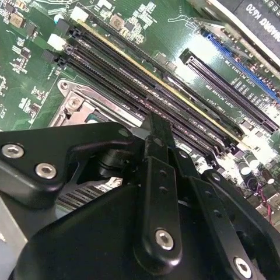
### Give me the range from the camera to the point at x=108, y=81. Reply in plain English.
In this image, the depth of the point at x=108, y=81 is roughly 0.167 metres.

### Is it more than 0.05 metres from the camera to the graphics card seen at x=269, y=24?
yes

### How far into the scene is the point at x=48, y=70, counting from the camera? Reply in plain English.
The distance between the lens and the point at x=48, y=70 is 0.164 metres.

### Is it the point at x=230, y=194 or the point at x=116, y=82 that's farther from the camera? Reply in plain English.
Out of the point at x=230, y=194 and the point at x=116, y=82, the one further from the camera is the point at x=116, y=82.

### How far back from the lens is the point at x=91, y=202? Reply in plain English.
In camera coordinates, the point at x=91, y=202 has a depth of 0.077 metres.

